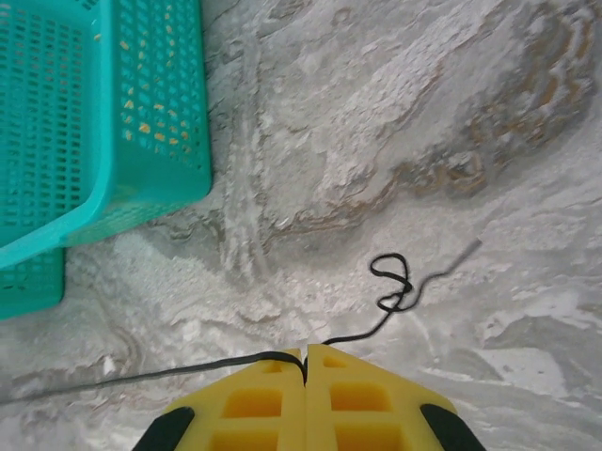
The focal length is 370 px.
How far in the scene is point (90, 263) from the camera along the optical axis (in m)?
0.405

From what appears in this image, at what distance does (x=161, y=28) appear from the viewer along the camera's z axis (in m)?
0.270

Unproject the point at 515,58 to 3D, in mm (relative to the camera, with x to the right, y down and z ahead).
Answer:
(107, -84, 182)

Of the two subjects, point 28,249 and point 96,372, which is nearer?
point 28,249

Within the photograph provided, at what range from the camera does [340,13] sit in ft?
0.812

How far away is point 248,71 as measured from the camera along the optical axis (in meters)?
0.293

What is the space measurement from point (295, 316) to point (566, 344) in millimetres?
146

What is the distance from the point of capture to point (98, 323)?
383mm

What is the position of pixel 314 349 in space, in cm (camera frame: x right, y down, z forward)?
(0.3, 3.0, 8.9)

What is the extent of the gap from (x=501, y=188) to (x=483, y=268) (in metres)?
0.040

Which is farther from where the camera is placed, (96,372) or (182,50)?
(96,372)

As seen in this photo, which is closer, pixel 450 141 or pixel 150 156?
pixel 450 141

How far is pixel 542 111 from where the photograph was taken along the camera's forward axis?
0.173 meters

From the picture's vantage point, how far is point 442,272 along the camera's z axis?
0.628 ft

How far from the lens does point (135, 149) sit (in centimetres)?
22.0

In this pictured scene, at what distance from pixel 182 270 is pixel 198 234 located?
0.035 metres

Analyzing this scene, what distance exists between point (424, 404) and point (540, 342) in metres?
0.134
